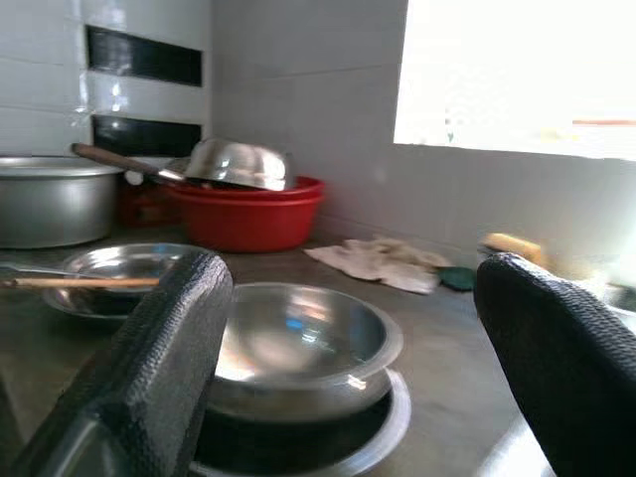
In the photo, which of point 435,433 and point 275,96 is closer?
point 435,433

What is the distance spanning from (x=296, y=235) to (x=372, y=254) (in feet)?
0.445

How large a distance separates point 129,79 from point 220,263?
3.385ft

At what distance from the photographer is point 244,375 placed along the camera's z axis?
0.876 feet

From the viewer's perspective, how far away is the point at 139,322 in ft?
0.214

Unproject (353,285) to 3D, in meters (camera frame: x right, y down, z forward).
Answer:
(0.047, 0.072, 0.554)

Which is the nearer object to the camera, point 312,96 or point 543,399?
point 543,399

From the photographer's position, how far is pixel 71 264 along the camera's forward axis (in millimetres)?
410

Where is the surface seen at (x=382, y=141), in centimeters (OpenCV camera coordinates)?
(11.8, -17.2, 75.4)

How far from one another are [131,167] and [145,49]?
546 millimetres

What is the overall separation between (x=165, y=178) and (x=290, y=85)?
15.40 inches

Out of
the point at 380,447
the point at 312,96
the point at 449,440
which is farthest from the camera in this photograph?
the point at 312,96

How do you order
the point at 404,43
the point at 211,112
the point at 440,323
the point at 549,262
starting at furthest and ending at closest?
the point at 211,112
the point at 404,43
the point at 549,262
the point at 440,323

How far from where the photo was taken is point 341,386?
0.218 meters

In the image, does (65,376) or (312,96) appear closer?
(65,376)

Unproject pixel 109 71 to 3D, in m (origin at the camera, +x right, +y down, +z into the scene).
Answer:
(-0.482, -0.373, 0.921)

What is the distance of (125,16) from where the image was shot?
91.6 centimetres

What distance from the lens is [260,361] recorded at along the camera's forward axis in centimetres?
27.9

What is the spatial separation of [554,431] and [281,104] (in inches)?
35.47

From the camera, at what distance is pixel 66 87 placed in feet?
2.875

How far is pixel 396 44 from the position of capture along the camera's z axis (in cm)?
73.4

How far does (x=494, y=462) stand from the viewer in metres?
0.251

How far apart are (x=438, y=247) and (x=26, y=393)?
1.899ft
